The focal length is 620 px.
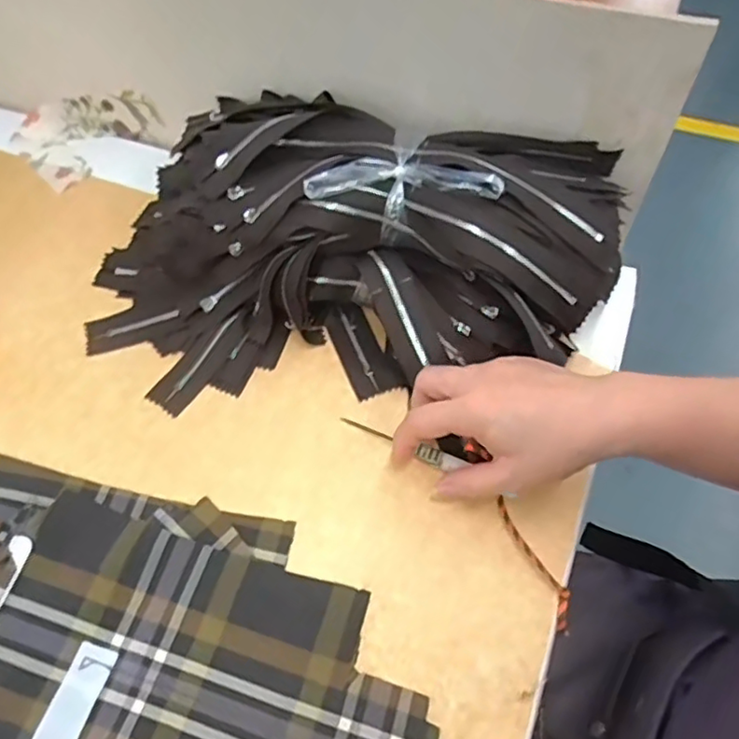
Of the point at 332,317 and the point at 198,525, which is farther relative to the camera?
the point at 332,317

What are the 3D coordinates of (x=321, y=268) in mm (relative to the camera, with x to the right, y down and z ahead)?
(-35, -74, 452)

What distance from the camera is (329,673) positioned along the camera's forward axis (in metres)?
0.353

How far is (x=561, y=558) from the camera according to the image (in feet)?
1.240

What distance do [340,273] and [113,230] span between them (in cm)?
22.1

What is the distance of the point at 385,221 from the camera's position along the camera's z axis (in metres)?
0.421

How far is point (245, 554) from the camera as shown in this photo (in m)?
0.392

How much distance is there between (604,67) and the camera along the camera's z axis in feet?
1.244

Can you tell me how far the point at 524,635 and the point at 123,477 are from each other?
0.278 metres

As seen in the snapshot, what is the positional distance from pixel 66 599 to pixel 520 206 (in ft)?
1.234

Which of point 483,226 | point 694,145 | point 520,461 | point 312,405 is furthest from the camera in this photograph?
point 694,145

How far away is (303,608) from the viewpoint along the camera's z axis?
0.373 metres

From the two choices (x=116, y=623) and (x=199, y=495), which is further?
(x=199, y=495)

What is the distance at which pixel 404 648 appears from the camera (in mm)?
360

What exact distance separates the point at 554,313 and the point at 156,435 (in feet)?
0.952

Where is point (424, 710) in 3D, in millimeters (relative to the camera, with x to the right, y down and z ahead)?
(30, 189, 342)

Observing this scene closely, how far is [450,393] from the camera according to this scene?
1.269 ft

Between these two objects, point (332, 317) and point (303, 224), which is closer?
point (303, 224)

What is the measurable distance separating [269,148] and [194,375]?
0.173 m

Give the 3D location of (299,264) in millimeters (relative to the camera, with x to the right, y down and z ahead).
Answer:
(-50, -74, 435)

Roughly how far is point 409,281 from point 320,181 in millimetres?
89

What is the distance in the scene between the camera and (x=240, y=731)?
33.9cm

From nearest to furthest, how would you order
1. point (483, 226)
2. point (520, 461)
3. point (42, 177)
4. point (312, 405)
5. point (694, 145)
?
point (520, 461) < point (483, 226) < point (312, 405) < point (42, 177) < point (694, 145)
